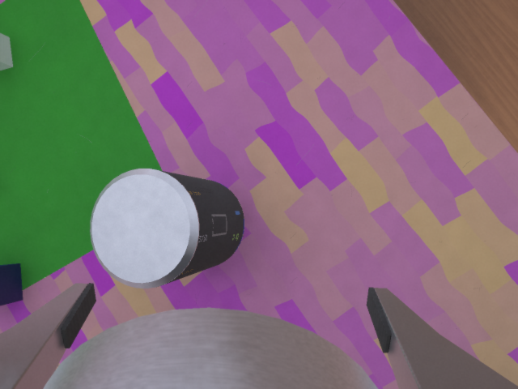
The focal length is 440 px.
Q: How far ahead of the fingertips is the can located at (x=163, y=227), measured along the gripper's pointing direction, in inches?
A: 4.2in
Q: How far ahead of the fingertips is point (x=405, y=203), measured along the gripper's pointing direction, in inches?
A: 7.1in
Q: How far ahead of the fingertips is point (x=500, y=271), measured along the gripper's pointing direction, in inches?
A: 5.7in
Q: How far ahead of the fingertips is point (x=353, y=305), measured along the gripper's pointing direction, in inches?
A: 6.1in
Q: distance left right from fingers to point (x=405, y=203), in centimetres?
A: 12.1cm right
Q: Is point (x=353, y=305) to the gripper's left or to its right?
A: Right
